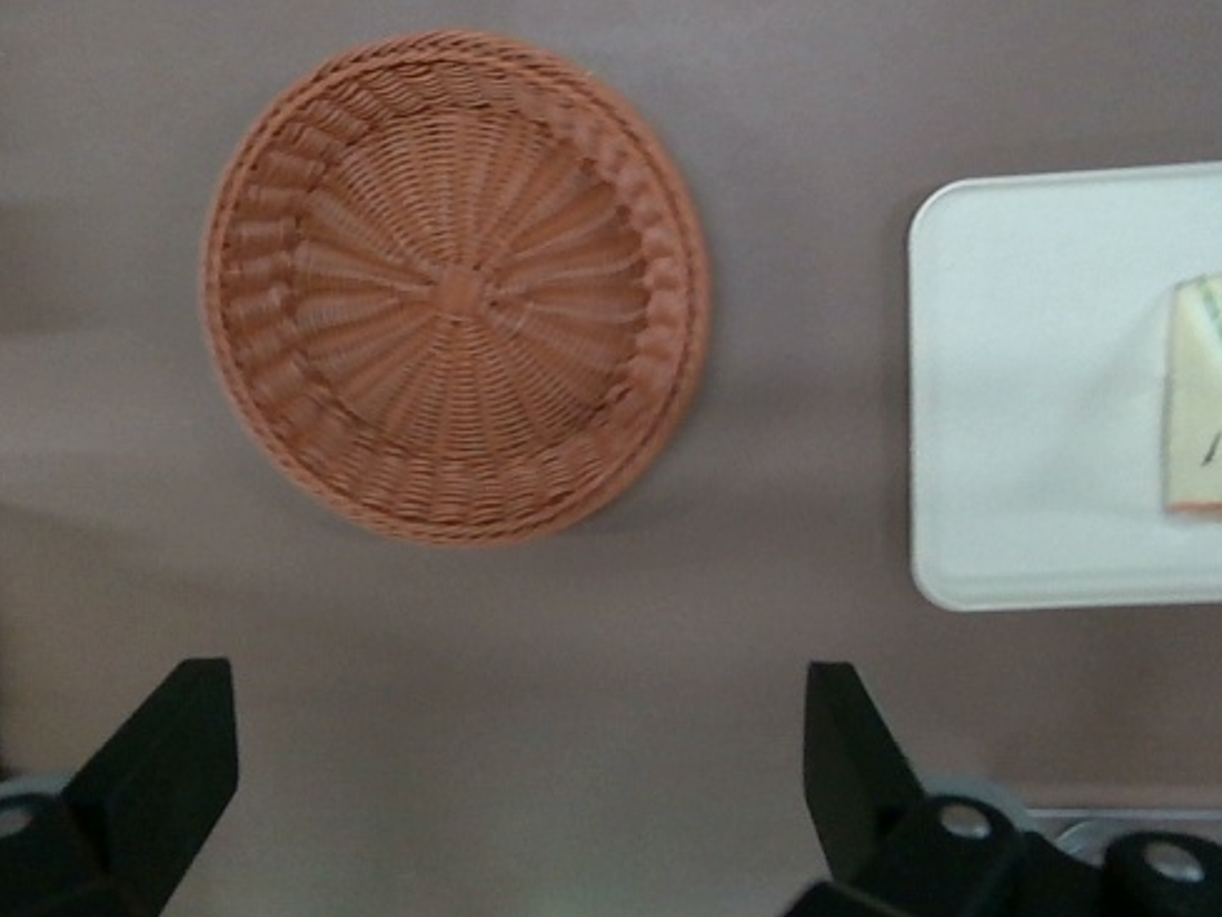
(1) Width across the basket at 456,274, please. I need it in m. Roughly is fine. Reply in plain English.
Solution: The real-world width of the basket at 456,274 is close to 0.29 m.
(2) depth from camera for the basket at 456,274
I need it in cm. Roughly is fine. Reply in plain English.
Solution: The basket at 456,274 lies at roughly 59 cm from the camera.
